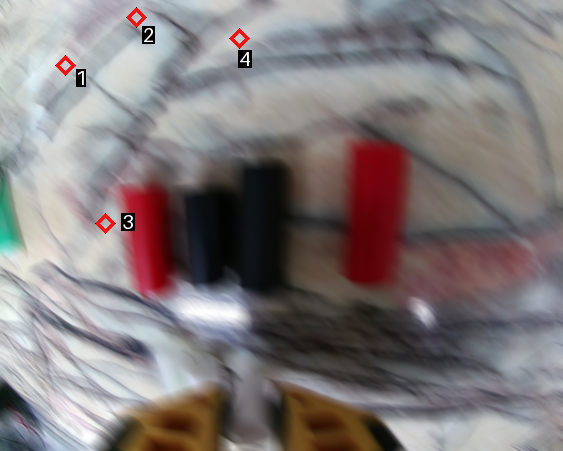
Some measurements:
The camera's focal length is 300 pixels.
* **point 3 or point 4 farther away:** point 3
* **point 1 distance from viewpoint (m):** 0.112
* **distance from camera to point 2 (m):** 0.095
